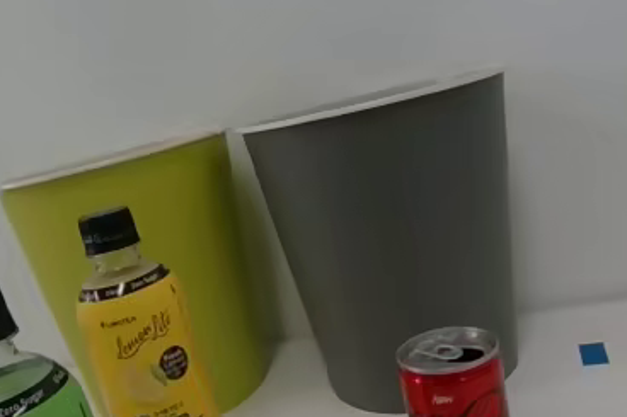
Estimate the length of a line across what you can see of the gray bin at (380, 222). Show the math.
True size: about 16.3 cm
Edge pixels: (295, 276), (508, 221)
Size in pixels = sqrt((508 - 295)^2 + (276 - 221)^2) = 220 px
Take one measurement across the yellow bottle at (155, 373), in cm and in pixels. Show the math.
True size: about 5.7 cm
Edge pixels: (103, 392), (197, 360)
Size in pixels = sqrt((197 - 103)^2 + (392 - 360)^2) = 99 px
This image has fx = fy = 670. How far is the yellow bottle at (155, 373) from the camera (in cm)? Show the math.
Depth = focal length * true size / size in pixels = 670 * 5.7 / 99 = 38.6 cm
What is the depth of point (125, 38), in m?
0.627
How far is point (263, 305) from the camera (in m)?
0.689
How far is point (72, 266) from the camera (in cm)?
49.7
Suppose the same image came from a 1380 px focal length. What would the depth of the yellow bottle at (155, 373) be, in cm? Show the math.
Depth = focal length * true size / size in pixels = 1380 * 5.7 / 99 = 79.5 cm
